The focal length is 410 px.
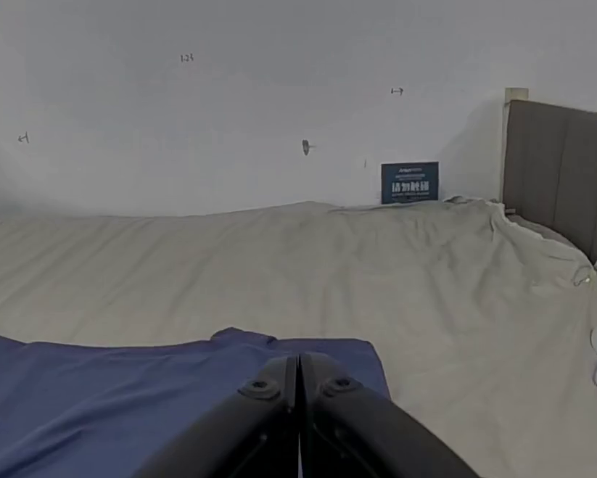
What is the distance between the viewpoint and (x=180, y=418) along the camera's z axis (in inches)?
18.20

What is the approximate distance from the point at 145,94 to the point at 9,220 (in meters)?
0.632

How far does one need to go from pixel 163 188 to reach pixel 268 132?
1.234 ft

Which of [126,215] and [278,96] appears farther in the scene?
[126,215]

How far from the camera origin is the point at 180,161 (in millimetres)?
1205

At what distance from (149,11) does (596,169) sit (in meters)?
1.211

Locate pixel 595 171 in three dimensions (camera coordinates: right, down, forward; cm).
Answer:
(55.0, -10.7, 62.9)

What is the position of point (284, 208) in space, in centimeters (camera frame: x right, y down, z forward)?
(-4.0, -8.7, 118.2)

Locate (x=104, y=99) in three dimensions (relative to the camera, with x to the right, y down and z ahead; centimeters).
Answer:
(-60.8, -41.9, 114.2)

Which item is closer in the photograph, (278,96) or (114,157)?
(278,96)

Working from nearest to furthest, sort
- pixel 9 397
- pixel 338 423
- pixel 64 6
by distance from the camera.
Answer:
pixel 338 423 < pixel 9 397 < pixel 64 6

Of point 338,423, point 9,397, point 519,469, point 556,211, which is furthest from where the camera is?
point 556,211

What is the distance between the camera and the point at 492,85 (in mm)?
1079

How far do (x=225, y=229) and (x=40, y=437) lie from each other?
712 mm

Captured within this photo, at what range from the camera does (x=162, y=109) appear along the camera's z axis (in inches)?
45.24

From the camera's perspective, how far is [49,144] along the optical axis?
1203mm

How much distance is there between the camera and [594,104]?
3.530 feet

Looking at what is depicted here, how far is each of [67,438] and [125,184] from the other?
96.5 centimetres

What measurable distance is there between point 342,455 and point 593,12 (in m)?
1.490

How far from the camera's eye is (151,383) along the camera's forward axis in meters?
0.513

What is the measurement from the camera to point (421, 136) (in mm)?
1151

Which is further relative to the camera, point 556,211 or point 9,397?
point 556,211

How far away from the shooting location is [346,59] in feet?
3.538
